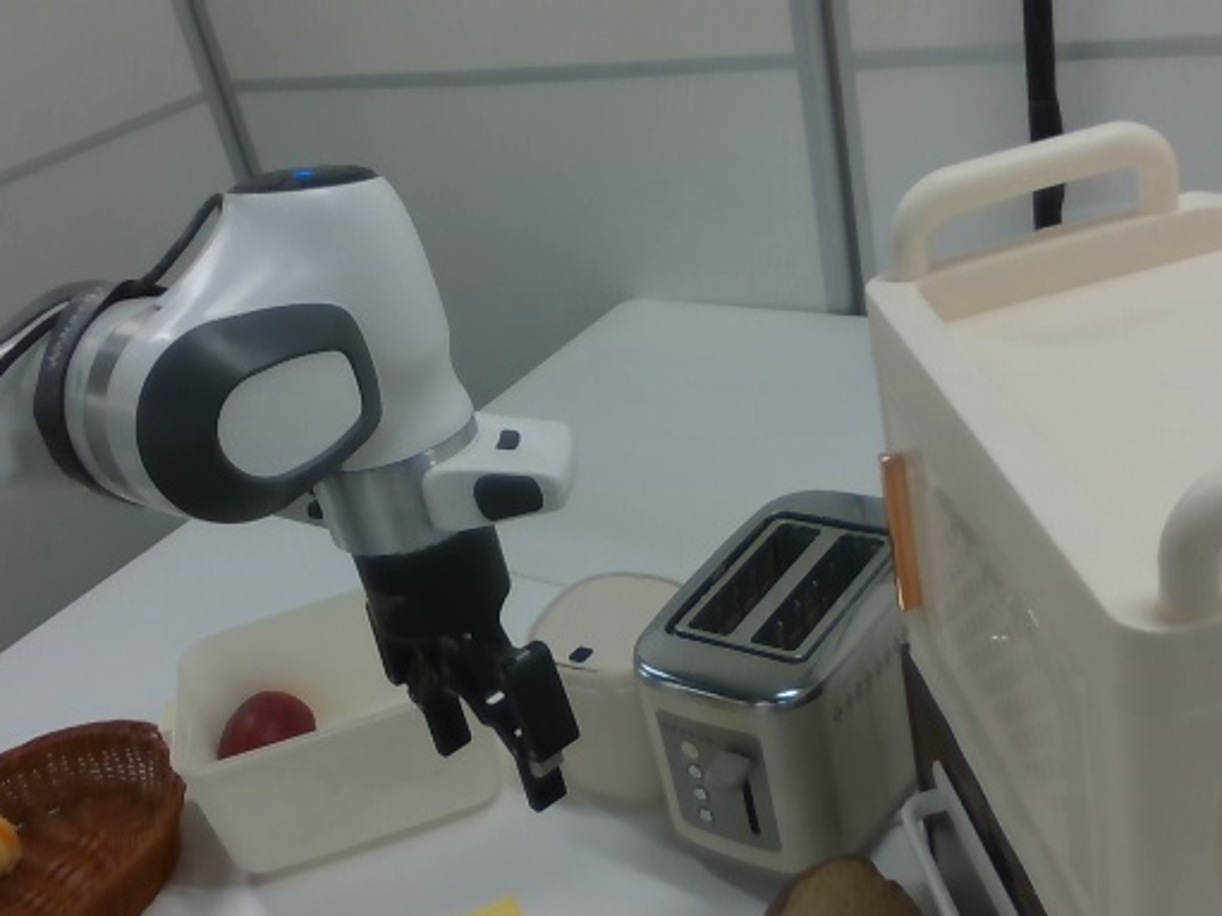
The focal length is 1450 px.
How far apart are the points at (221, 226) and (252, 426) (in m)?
0.10
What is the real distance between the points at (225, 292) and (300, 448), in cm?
7.2
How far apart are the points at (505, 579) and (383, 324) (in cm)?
16.0
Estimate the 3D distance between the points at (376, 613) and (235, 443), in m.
0.17
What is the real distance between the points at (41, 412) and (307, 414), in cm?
13.1
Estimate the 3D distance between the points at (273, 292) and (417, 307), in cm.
7.2
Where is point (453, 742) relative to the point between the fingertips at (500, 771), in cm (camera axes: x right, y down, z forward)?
-3.0, -1.3, 2.9
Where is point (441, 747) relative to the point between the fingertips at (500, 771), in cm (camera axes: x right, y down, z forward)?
-3.6, -1.1, 2.4
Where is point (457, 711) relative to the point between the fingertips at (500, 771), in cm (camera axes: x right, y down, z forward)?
-2.7, -3.1, 2.6
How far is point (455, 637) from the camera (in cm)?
75.3
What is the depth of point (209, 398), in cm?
59.4
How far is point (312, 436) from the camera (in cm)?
62.5
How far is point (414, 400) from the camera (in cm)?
68.0
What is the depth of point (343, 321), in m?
0.64
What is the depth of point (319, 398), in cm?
62.3
